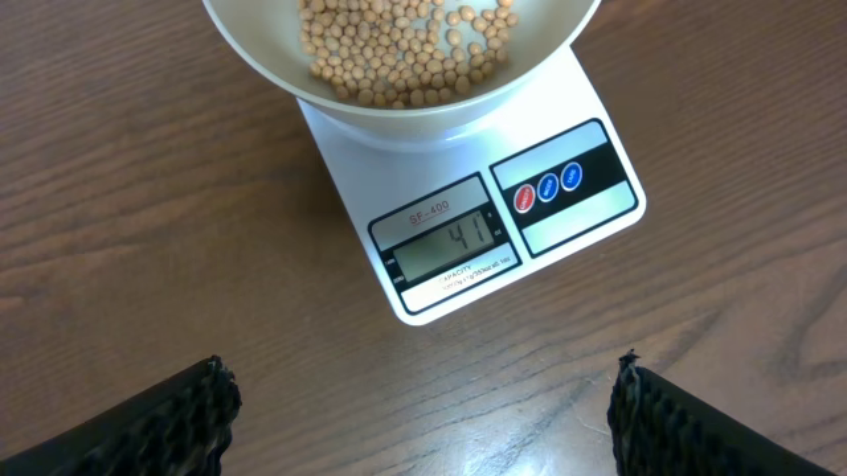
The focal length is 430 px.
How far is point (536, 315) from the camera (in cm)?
24.4
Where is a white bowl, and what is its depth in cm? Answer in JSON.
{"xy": [257, 24], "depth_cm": 19.5}
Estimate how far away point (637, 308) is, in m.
0.242
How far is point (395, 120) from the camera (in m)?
0.162
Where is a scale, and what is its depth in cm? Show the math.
Position in the image: (478, 204)
Opposite edges: (351, 218), (600, 102)
Size in the image = sqrt((600 - 351)^2 + (218 - 102)^2) = 275 px
Physical size: about 15.1 cm
Depth = focal length * physical size / size in the image = 430 * 15.1 / 275 = 23.6 cm
